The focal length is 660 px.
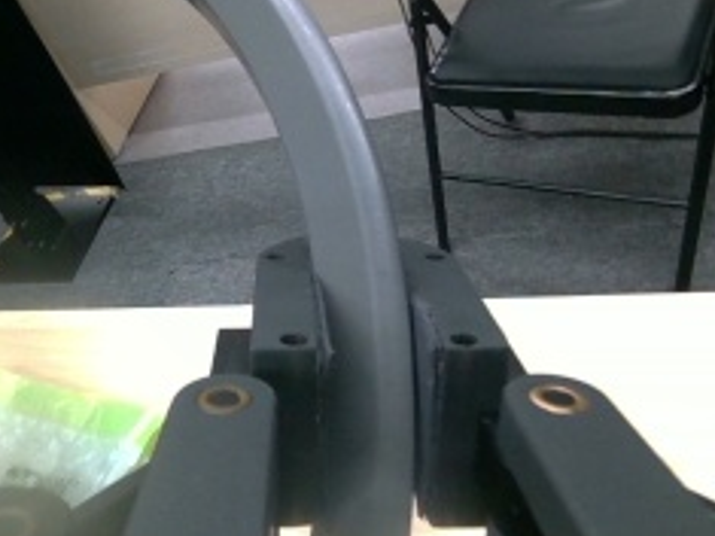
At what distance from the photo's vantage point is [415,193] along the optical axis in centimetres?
150.5

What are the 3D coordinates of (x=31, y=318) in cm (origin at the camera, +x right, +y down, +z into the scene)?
(-30.3, 4.7, 58.6)

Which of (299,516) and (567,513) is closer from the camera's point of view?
(567,513)

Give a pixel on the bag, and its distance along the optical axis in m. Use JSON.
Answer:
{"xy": [25, 449], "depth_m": 0.490}

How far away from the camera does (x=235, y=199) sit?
165.4cm

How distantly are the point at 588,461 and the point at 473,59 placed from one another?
41.37 inches

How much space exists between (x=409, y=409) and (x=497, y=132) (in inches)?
60.59

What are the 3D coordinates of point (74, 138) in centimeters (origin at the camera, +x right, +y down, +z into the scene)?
(-66.5, -30.4, 148.2)

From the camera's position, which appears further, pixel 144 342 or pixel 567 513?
pixel 144 342

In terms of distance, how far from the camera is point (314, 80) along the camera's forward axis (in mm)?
94

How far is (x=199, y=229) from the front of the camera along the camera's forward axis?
161.4 centimetres

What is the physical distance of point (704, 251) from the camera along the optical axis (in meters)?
1.21

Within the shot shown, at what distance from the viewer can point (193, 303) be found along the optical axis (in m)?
1.46

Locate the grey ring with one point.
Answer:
(339, 193)

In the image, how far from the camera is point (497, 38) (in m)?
1.06

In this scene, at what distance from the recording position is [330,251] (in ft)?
0.31

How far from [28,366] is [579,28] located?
0.89 metres

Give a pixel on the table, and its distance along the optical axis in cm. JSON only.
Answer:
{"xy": [713, 357], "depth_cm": 40.6}

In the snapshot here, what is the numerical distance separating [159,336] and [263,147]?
1297 millimetres

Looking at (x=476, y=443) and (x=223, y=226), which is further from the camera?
(x=223, y=226)
